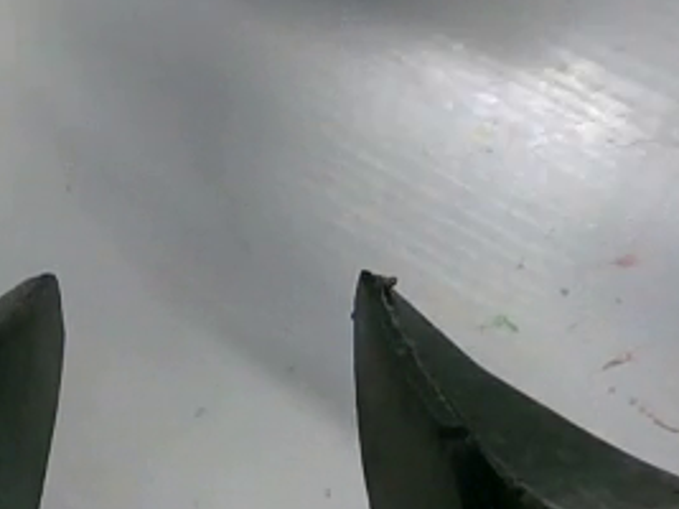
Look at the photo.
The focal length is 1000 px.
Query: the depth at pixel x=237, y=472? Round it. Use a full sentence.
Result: In this image, the depth of pixel x=237, y=472 is roughly 0.36 meters.
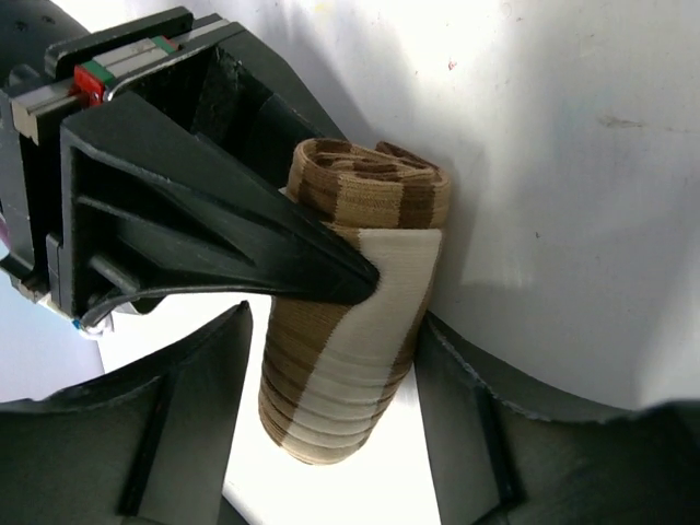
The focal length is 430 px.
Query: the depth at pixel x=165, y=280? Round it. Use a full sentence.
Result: In this image, the depth of pixel x=165, y=280 is roughly 0.13 meters.
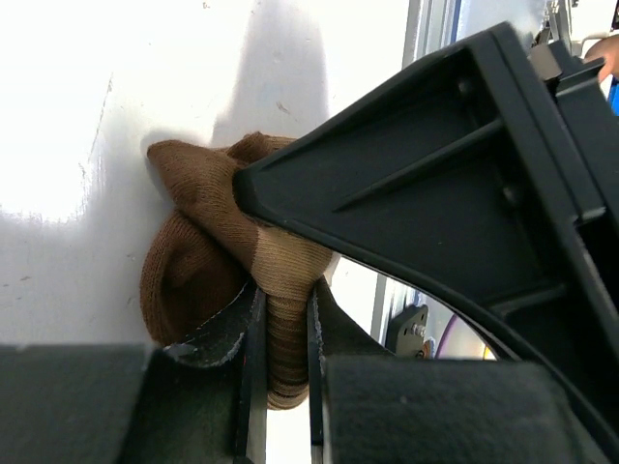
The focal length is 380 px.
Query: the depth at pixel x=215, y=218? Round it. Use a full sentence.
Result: In this image, the depth of pixel x=215, y=218 is roughly 0.12 meters.
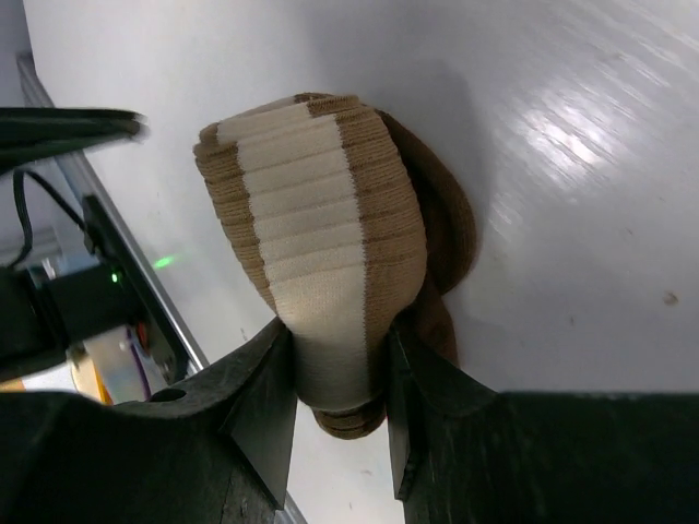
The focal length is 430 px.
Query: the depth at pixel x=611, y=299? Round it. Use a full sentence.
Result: In this image, the depth of pixel x=611, y=299 is roughly 0.10 meters.
